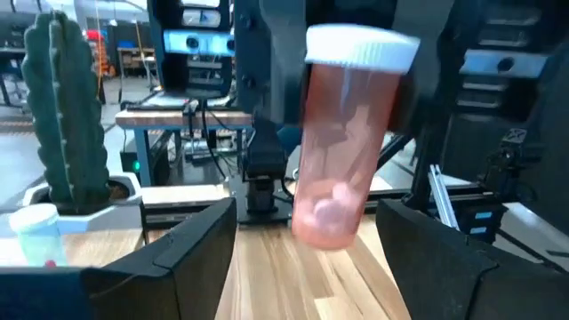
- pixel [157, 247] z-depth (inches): 2.6
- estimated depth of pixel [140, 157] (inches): 61.3
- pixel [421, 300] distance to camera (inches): 3.1
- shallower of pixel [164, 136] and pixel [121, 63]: pixel [164, 136]
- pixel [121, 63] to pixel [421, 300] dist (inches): 224.8
